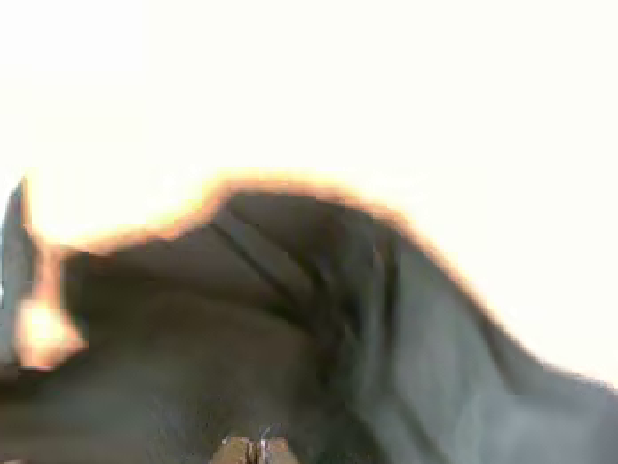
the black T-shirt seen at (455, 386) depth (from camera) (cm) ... 29.5
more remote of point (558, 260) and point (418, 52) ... point (418, 52)
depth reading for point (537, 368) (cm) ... 28.5
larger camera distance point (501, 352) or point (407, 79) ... point (407, 79)
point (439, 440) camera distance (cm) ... 29.0
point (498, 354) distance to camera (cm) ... 29.4
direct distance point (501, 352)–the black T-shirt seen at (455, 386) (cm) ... 2.8
